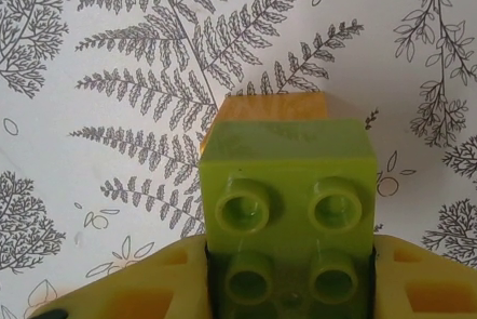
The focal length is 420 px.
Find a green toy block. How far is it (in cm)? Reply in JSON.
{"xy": [289, 185], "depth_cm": 7.7}
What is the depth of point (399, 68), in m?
0.13
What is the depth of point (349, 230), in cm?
7.9
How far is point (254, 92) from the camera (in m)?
0.14
